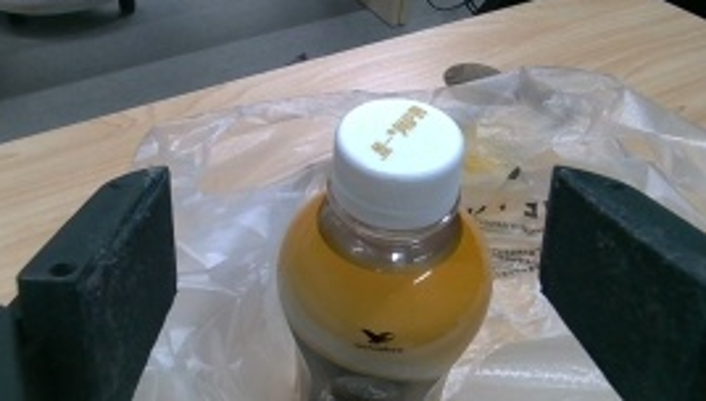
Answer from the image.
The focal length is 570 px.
### The bottle further away than the spot at pixel 235,27?
no

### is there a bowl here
no

